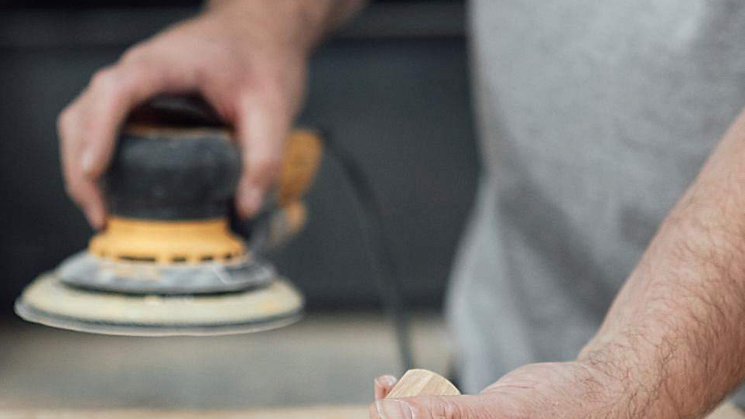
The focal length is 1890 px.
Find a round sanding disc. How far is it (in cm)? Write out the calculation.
Location: (158, 310)
Opposite edges: (15, 307), (302, 312)
Apparent size = sqrt((302 - 15)^2 + (312 - 307)^2) = 287 px
Real size: about 15.0 cm
Depth = focal length * real size / apparent size = 1890 * 15.0 / 287 = 98.8 cm
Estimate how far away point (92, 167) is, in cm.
100.6
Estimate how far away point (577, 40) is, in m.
1.158
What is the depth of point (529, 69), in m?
1.202
